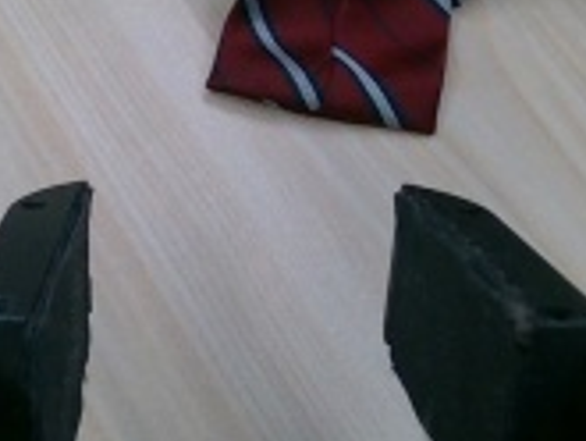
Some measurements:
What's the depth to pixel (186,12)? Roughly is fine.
0.22 metres.
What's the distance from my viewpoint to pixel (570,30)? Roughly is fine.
0.24 metres.
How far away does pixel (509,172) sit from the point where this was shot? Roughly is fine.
0.22 metres.
